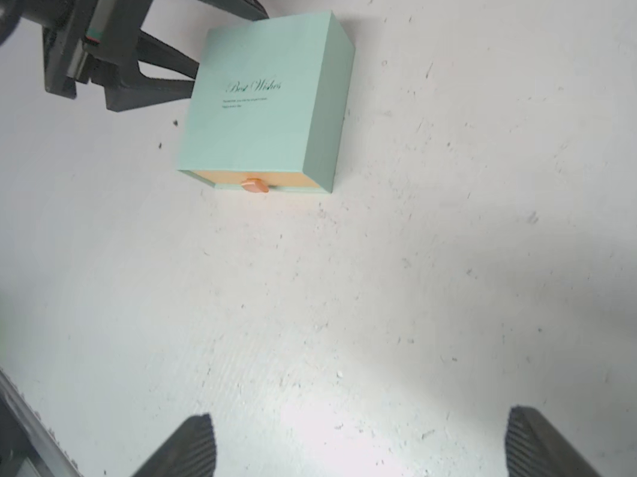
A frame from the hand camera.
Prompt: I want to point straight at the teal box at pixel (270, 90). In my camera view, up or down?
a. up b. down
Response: a

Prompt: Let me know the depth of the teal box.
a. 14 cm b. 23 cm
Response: b

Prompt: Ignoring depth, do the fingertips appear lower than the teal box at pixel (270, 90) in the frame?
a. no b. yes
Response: b

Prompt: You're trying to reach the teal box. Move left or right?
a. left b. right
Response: a

